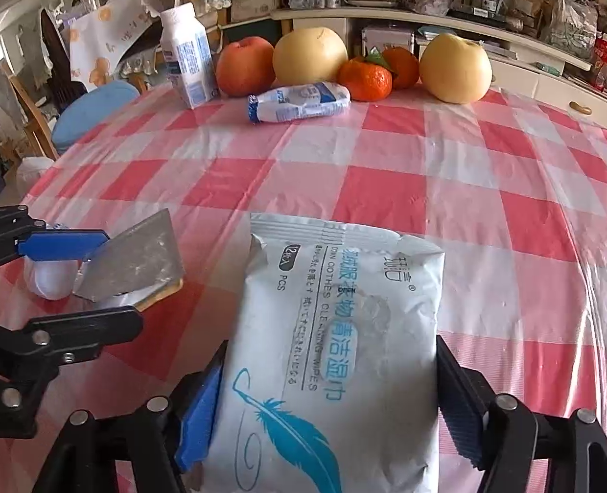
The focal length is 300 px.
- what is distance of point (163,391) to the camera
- 12.1 centimeters
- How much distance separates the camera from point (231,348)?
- 10.2 centimeters
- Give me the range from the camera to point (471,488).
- 7.5 centimeters
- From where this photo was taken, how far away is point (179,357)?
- 13.1 centimeters
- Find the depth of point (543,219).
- 15.5 centimeters
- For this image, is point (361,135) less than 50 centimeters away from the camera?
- Yep
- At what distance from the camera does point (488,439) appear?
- 5.5 centimeters
